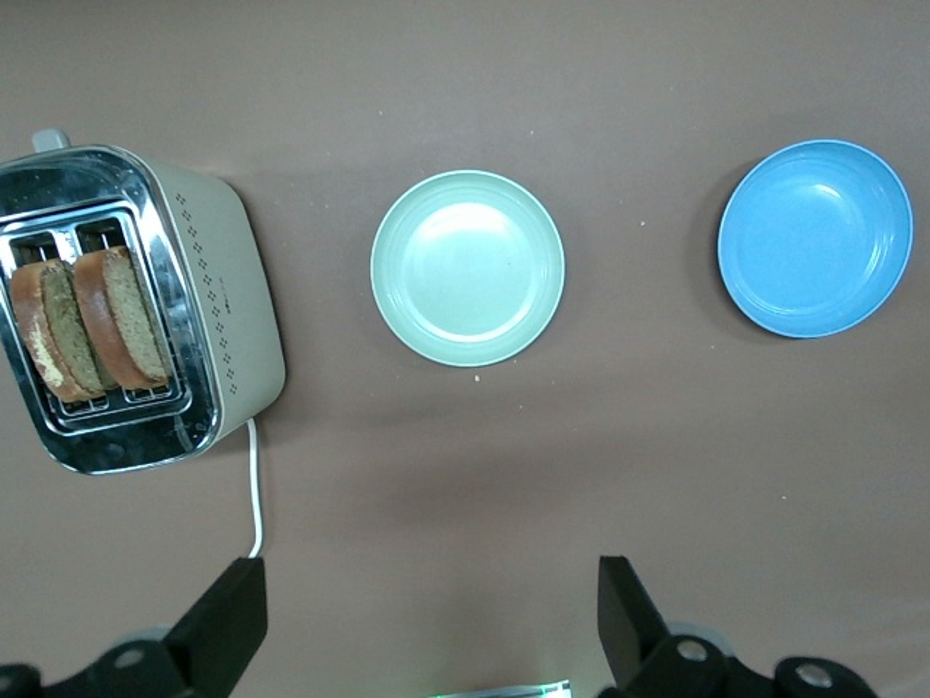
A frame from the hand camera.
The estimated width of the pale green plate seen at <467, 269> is 20 cm.
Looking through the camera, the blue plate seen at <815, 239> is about 58 cm away.
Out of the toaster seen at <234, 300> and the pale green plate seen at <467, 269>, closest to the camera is the toaster.
